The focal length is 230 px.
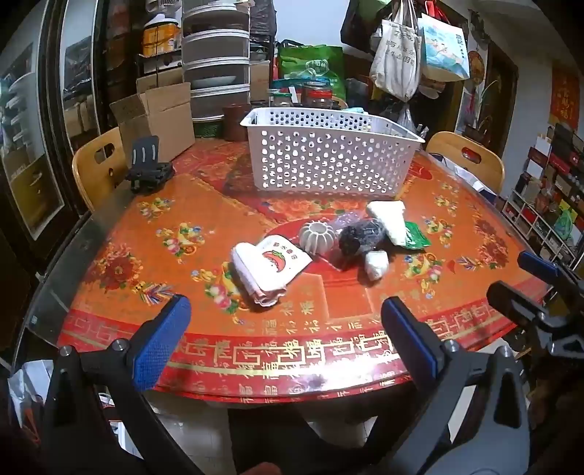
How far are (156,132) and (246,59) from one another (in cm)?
42.5

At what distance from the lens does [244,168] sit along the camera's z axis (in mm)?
469

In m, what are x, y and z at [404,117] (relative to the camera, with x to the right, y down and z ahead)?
(0.588, -0.560, 0.901)

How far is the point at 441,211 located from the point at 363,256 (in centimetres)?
24.2

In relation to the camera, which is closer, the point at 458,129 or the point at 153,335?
the point at 153,335

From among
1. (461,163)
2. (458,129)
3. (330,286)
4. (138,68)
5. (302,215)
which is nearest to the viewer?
(330,286)

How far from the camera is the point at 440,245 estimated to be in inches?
11.53

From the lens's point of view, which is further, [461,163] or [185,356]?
[461,163]

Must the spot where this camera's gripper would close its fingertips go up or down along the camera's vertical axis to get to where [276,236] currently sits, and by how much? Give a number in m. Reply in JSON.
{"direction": "up", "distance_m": 0.028}

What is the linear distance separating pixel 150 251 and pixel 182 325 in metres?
0.220

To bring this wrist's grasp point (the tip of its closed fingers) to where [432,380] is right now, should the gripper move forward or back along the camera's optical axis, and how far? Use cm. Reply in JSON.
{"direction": "back", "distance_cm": 7.8}

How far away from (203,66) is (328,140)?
0.542 metres

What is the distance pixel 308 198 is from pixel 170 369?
1.055ft

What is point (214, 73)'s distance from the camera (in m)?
0.583

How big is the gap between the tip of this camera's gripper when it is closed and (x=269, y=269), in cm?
9.7

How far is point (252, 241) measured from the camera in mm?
293

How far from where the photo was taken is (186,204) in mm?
359

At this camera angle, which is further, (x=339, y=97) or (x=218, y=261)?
(x=339, y=97)

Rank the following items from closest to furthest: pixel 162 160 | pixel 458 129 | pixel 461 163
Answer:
1. pixel 162 160
2. pixel 461 163
3. pixel 458 129

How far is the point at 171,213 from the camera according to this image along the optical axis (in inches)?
13.34

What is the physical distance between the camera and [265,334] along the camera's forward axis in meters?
0.194

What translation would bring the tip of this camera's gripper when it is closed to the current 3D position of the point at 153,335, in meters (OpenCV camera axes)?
(-0.052, 0.007, -0.060)

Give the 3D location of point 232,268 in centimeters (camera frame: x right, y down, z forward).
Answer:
(-6.3, 4.4, 25.6)

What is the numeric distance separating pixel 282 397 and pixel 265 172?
0.307 metres

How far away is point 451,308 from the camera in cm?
20.6

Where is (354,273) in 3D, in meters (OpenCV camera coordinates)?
(0.081, 0.050, 0.255)

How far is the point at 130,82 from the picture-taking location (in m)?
0.790
